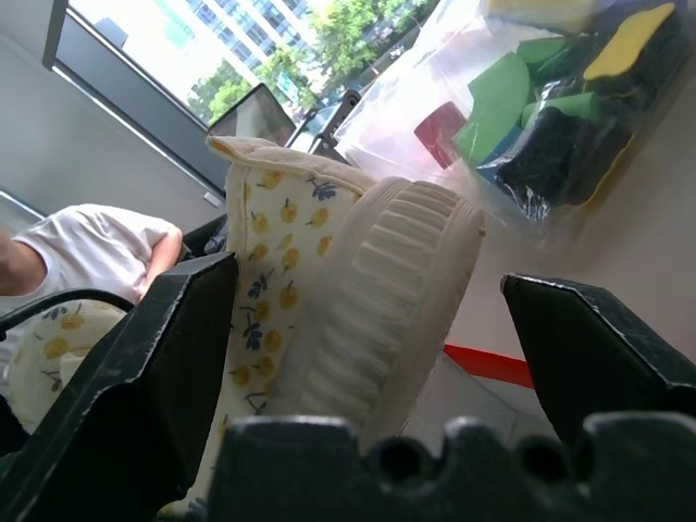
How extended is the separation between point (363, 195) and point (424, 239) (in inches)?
0.71

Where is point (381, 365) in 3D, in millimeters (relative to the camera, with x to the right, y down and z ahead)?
(7, 21, 83)

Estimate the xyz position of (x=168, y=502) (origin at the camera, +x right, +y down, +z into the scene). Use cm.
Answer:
(-2.7, 3.8, 6.5)

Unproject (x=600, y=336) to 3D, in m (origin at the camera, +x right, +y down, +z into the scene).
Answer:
(0.041, 0.012, 0.067)

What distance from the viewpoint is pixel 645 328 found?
0.216ft

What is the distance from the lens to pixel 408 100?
403 mm

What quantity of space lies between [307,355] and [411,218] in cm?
3.7

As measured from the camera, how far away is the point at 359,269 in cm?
8.8

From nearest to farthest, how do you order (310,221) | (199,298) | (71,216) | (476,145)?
(199,298)
(310,221)
(476,145)
(71,216)

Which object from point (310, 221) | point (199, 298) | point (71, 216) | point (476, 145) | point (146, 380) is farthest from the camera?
point (71, 216)

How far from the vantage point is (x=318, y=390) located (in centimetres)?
8.8

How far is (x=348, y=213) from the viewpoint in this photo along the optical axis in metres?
0.095

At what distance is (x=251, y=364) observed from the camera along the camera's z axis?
106mm

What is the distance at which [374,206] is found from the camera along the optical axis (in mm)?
93

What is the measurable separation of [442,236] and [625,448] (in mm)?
49

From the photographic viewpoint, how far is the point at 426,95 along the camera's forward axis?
39.6 cm

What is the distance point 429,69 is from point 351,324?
37.5cm

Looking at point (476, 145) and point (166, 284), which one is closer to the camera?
point (166, 284)

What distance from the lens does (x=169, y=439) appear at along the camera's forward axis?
0.060 meters

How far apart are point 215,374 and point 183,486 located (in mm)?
24

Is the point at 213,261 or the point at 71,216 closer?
the point at 213,261

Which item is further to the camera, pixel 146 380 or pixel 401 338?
pixel 401 338

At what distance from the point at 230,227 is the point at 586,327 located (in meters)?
0.085
